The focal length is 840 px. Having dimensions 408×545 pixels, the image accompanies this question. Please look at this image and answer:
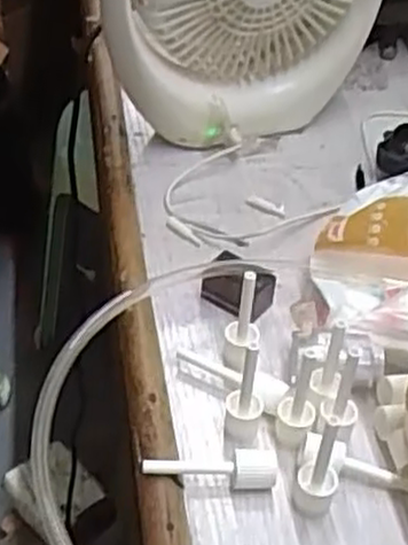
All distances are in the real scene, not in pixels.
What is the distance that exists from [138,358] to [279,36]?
30.4cm

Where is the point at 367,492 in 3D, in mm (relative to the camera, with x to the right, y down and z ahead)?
(81, 109, 424)

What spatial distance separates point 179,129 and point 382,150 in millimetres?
148

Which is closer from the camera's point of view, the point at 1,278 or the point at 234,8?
the point at 234,8

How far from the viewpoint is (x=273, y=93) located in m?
0.633

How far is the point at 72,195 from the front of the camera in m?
1.155

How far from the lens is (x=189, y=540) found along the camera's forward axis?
389mm

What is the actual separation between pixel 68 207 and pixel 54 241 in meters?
0.101

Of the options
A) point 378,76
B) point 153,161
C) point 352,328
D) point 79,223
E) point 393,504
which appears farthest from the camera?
point 79,223

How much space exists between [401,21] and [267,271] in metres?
0.405

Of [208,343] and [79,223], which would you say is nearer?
[208,343]

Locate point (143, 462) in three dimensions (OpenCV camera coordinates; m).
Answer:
(-0.029, 0.093, 0.412)

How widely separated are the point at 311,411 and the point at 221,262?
10.8 centimetres

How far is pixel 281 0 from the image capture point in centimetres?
57.7

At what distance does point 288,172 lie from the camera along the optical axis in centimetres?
62.0

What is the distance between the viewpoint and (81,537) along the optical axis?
113.3cm

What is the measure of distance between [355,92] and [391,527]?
399 mm

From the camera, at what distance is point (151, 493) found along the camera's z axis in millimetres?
407

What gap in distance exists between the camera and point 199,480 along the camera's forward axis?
425mm

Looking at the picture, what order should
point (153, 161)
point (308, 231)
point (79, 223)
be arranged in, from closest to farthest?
point (308, 231) < point (153, 161) < point (79, 223)

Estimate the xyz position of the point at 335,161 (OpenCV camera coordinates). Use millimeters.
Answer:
(99, -84, 637)

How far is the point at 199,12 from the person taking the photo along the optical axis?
1.848 feet

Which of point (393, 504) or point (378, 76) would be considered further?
point (378, 76)
